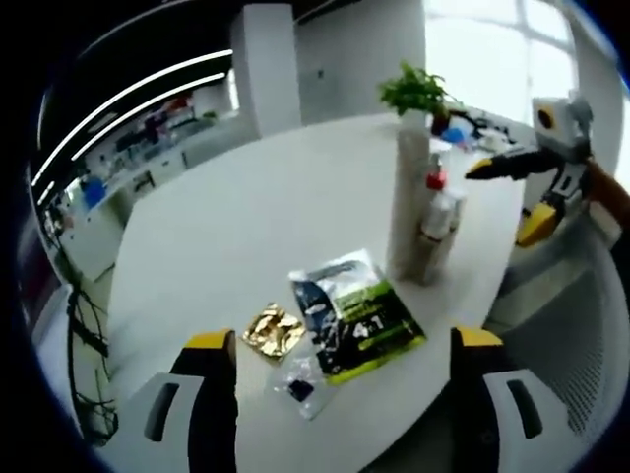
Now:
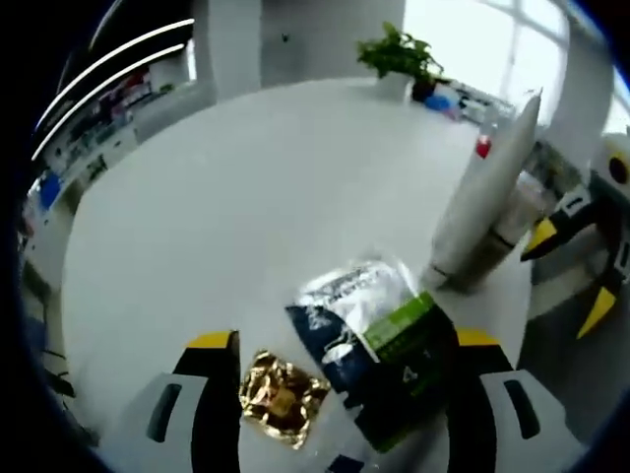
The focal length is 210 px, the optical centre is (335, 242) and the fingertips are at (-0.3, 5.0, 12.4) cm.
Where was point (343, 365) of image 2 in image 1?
[317, 316]
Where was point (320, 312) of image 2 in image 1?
[310, 285]
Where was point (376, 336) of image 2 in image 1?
[343, 303]
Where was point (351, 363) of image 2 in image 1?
[323, 316]
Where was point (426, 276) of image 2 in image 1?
[388, 269]
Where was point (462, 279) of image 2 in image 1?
[415, 272]
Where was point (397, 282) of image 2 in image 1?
[366, 272]
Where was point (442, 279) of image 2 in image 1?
[395, 269]
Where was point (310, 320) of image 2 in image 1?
[303, 289]
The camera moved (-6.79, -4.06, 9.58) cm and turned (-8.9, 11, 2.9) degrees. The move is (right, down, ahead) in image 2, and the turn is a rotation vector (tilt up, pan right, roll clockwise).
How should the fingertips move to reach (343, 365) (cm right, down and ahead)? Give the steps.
Match in image 1: (317, 316)
Lens distortion: too large to triangulate
Depth ≈ 13.7 cm
Right of the camera ≈ 0.6 cm
Down from the camera ≈ 9.1 cm
From the fingertips = (right, down, depth) − fingertips = (0.6, 9.1, 13.7) − (-0.3, 5.0, 12.4) = (0.9, 4.1, 1.3) cm
Would closing now pinch that exact spot? no
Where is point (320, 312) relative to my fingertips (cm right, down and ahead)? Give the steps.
Match in image 1: (310, 285)
Lens distortion: small
Without the rotation = (310, 285) rotated by (8.9, -11, -2.9) degrees = (270, 255)
Shift in y = 255 − 312 = -57 px
Pixels from centre = 255 − 242 = 13 px
Depth = (focal length × move down − pixels from centre × move ahead) / shift = (210 × (-4.06) − 13 × 9.58) / (-57) = (-852.6 − 124.54) / (-57) = -977.14 / (-57) = 17.1 cm
Right of the camera ≈ -1.3 cm
Down from the camera ≈ 6.0 cm
From the fingertips = (right, down, depth) − fingertips = (-1.3, 6.0, 17.1) − (-0.3, 5.0, 12.4) = (-1.0, 1.0, 4.7) cm
Would closing now pinch that exact spot? no
